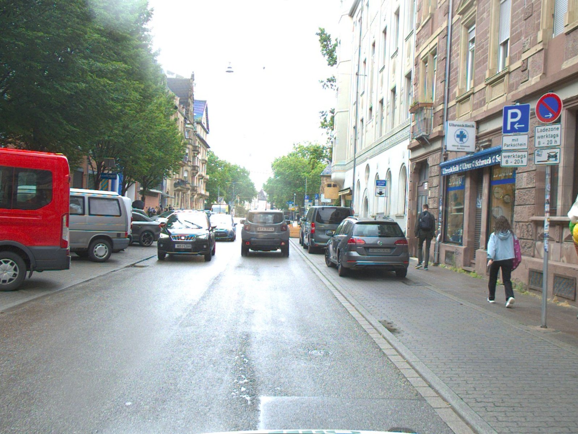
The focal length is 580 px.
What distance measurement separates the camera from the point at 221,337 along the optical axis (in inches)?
292

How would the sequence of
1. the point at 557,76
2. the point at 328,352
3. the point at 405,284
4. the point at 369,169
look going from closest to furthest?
1. the point at 328,352
2. the point at 557,76
3. the point at 405,284
4. the point at 369,169

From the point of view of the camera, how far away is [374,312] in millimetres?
9454

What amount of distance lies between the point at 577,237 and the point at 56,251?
8929 mm

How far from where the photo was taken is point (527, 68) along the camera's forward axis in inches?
516

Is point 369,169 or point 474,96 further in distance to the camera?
point 369,169

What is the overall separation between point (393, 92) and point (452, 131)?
511 inches

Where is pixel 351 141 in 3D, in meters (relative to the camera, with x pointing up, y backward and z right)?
(5.08, -41.33, 4.40)

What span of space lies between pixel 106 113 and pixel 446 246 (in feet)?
41.9

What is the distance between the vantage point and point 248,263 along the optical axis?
18.3 metres

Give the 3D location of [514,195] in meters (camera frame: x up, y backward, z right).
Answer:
(0.51, -15.01, 5.78)

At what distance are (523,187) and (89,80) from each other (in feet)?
43.0

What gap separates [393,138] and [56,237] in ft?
63.3

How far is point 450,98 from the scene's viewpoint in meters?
19.1

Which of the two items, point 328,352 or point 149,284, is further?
point 149,284

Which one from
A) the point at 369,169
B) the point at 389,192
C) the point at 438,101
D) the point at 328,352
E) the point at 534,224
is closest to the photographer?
the point at 328,352

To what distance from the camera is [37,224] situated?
10616mm

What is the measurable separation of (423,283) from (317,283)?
8.20 feet

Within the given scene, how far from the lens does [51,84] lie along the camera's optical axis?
19.9 metres

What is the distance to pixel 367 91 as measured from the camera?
3533 centimetres

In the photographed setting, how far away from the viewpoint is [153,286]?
39.2 ft

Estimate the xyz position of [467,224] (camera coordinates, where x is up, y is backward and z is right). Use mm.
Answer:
(-197, -16936, 5184)

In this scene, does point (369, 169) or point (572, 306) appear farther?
point (369, 169)
